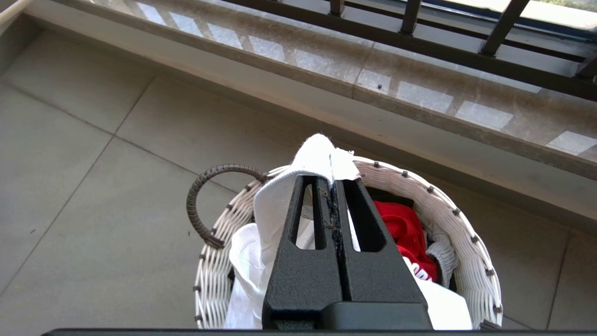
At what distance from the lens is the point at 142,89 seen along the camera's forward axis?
0.931 m

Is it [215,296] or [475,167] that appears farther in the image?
[475,167]

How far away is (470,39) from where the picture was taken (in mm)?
453

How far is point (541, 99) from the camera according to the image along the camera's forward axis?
466mm

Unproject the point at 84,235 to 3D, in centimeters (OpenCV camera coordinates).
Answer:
(-57.5, 17.6, 79.5)

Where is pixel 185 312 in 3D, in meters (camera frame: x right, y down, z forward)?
(-0.263, 0.328, 0.687)

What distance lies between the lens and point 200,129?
847 mm

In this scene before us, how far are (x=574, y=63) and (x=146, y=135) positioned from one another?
0.948 m

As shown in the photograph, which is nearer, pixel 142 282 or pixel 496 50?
pixel 496 50

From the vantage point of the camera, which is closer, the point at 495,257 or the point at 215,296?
the point at 215,296

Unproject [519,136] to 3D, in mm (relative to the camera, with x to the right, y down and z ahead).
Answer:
(339, -51, 460)

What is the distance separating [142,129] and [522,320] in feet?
3.362

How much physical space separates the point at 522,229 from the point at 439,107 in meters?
0.357

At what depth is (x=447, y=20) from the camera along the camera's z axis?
471mm

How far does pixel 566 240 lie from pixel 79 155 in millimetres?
1236

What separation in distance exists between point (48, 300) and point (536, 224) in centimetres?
115.2

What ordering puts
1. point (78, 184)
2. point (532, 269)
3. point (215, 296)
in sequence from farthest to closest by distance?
point (78, 184) > point (532, 269) > point (215, 296)

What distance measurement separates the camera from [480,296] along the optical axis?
36.3 cm

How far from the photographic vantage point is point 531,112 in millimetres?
463

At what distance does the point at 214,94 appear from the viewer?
878 mm

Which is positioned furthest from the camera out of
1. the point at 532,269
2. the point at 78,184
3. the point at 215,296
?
the point at 78,184

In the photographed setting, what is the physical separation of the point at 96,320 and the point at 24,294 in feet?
0.731

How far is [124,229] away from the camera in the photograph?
30.88 inches
